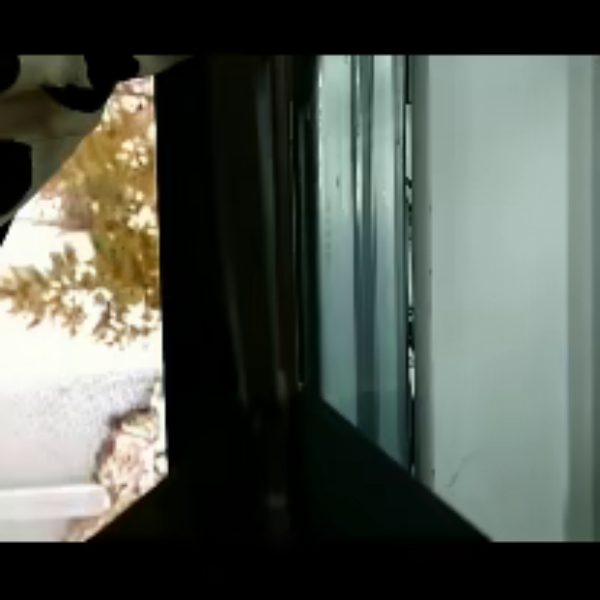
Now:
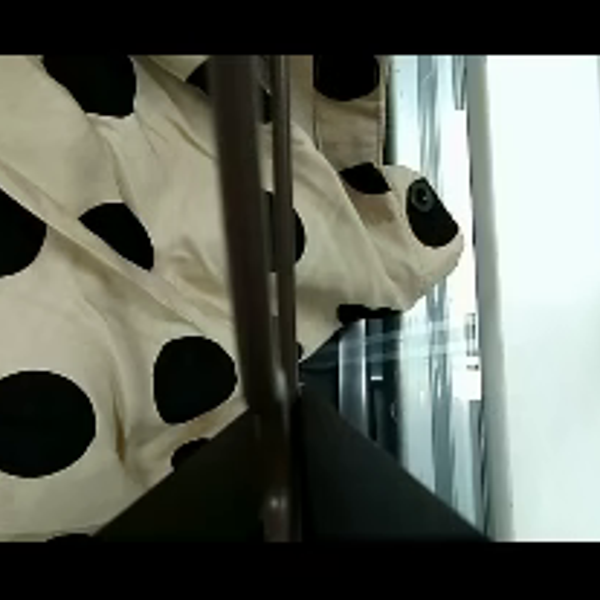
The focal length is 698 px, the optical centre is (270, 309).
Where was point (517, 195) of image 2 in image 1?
out of view
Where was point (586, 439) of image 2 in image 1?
[524, 135]
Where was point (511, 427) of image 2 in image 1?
[438, 119]
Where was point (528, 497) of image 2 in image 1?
[453, 193]
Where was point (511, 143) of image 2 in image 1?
out of view
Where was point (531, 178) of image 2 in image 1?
out of view
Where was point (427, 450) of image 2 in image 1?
[342, 139]
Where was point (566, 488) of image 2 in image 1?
[497, 186]
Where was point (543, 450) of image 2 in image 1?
[473, 145]
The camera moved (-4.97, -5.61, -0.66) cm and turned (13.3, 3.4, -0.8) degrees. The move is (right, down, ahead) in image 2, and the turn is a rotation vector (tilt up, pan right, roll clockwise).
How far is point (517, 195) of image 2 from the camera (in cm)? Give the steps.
In image 1: out of view, so can't triangulate
Depth by eye ≈ 29.6 cm
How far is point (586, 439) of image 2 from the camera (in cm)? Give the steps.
In image 1: (524, 135)
Lens distortion: small
Without the rotation = (524, 135) rotated by (-13.3, -3.4, 0.8) degrees = (473, 305)
Shift in y = 305 − 439 = -134 px
Pixels from centre = 305 − 309 = -4 px
Depth = (focal length × move down − pixels from centre × move ahead) ÷ shift = (698 × (-5.61) − (-4) × (-0.66)) ÷ (-134) = (-3915.78 − 2.64) ÷ (-134) = -3918.42 ÷ (-134) = 29.2 cm
